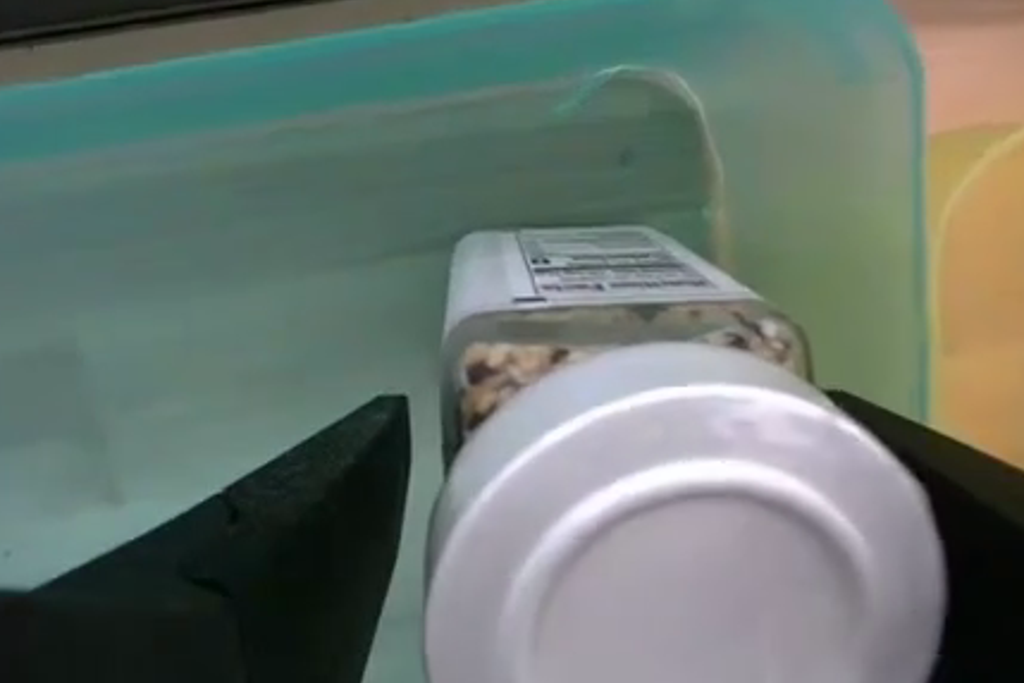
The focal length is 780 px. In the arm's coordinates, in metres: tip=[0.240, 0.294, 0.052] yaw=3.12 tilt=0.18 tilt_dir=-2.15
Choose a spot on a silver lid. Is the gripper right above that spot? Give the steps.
Silver lid: pixel (681, 552)
Going straight down, the gripper lands at: (613, 424)
Offset right in the picture ≈ -0.003 m
Offset up in the picture ≈ 0.006 m, after correcting for the viewing angle (in raw pixels, the point is below the landing spot)
Picture right, in the arm's axes = (cos(yaw), sin(yaw)) = (cos(3.12), sin(3.12)) = (-1.000, 0.022)
Picture up, in the arm's axes = (-sin(yaw), cos(yaw)) = (-0.022, -1.000)
Move = offset right × picture right + offset up × picture up = -0.003 × (-1.000, 0.022) + 0.006 × (-0.022, -1.000) = (0.003, -0.006) m
New position = tip + move = (0.240, 0.294) + (0.003, -0.006) = (0.243, 0.288) m
Distance to move = √(0.003² + (-0.006)²) = 0.007 m
Lined up (within 0.02 m)? 0.007 < 0.02, so yes
